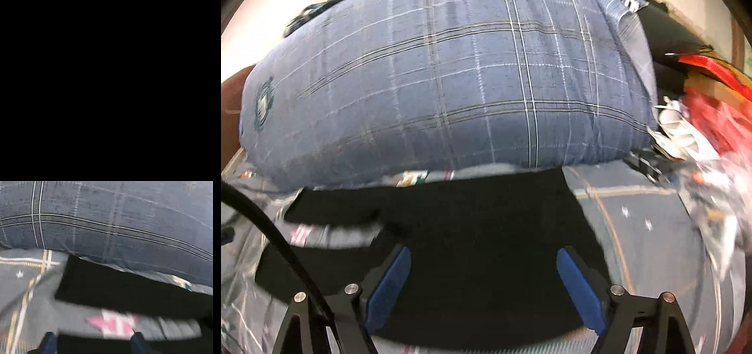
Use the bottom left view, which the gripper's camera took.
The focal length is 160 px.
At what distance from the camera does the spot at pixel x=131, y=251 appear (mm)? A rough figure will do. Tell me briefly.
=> Estimated at 375 millimeters.
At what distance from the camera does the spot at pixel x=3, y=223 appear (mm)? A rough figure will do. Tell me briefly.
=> Estimated at 280 millimeters.
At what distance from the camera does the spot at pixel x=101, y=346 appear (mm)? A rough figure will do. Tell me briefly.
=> Estimated at 200 millimeters.
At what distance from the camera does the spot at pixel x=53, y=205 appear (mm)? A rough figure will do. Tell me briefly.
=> Estimated at 287 millimeters.
